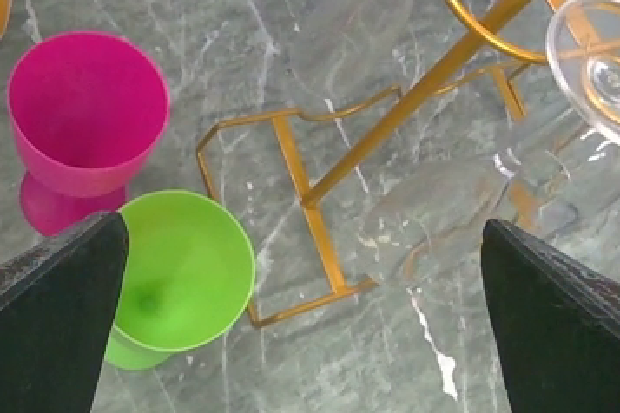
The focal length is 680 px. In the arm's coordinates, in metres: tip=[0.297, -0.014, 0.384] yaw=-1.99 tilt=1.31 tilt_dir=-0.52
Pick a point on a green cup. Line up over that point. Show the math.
Green cup: at (191, 259)
Going straight down, the gripper lands at: (129, 377)
Offset right in the image ≈ 0.020 m
Offset up in the image ≈ 0.061 m
Image right, in the arm's axes = (cos(yaw), sin(yaw)) = (cos(-1.99), sin(-1.99)) = (-0.407, -0.913)
Image up, in the arm's axes = (-sin(yaw), cos(yaw)) = (0.913, -0.407)
Move = offset right × image right + offset up × image up = 0.020 × (-0.407, -0.913) + 0.061 × (0.913, -0.407) = (0.048, -0.043) m
Goal = tip + move = (0.297, -0.014) + (0.048, -0.043) = (0.345, -0.057) m
Distance to move = √(0.048² + (-0.043)²) = 0.064 m
Lined up already (within 0.02 m)? 0.064 ≥ 0.02, so no
